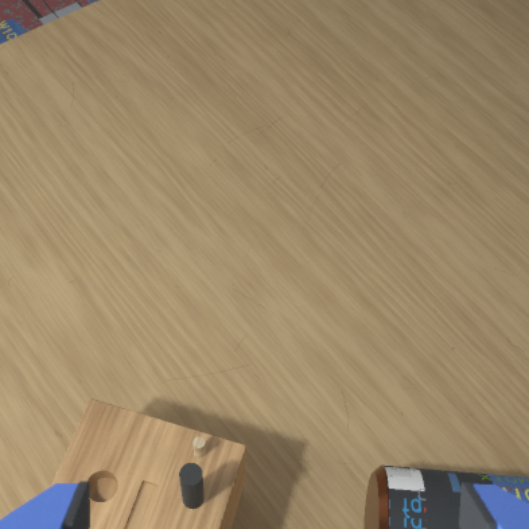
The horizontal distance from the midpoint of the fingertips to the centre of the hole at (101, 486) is 4.8 inches.
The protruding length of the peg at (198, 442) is 0.6 inches.
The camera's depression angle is 57 degrees.
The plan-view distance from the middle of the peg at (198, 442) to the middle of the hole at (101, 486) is 2.1 inches.
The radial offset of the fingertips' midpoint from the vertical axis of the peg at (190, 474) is 3.8 inches.
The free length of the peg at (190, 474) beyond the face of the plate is 1.5 inches.
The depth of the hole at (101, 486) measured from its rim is 0.4 inches.
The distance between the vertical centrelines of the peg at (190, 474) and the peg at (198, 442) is 1.0 inches.
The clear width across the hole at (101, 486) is 0.7 inches.
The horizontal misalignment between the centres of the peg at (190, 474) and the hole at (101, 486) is 1.9 inches.
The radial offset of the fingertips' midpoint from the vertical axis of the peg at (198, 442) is 4.7 inches.
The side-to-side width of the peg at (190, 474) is 0.4 inches.
